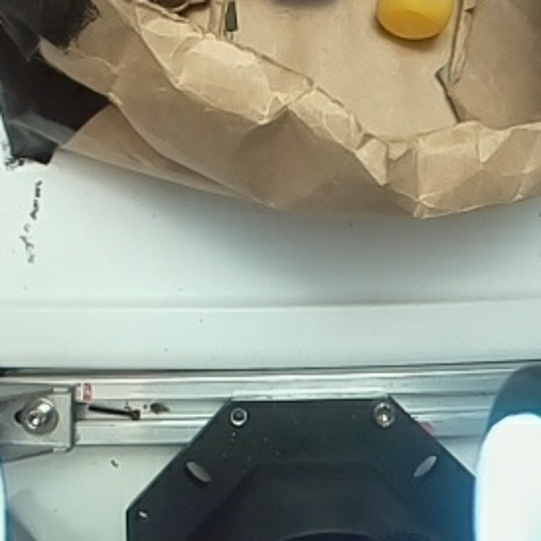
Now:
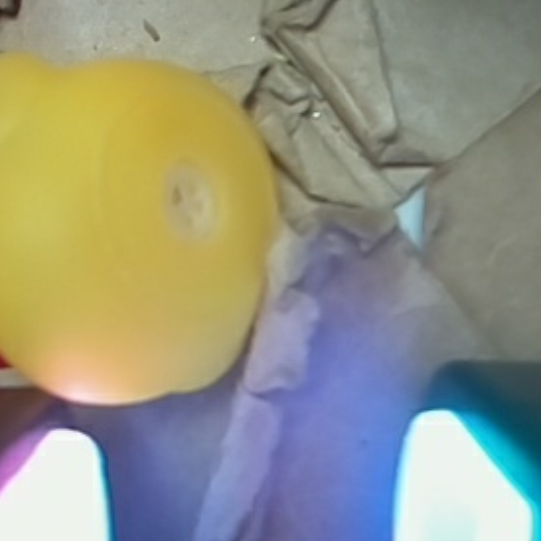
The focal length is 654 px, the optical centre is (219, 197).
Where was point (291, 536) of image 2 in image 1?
[472, 46]
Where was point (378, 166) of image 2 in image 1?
out of view
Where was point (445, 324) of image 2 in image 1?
out of view
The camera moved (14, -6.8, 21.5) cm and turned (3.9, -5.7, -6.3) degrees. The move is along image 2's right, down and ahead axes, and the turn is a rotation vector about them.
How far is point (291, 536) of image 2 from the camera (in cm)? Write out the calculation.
In image 1: (472, 46)
Lens distortion: too large to triangulate
Depth by eye ≈ 6.5 cm
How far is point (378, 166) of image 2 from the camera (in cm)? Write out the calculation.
In image 1: out of view, so can't triangulate
Depth by eye ≈ 6.9 cm
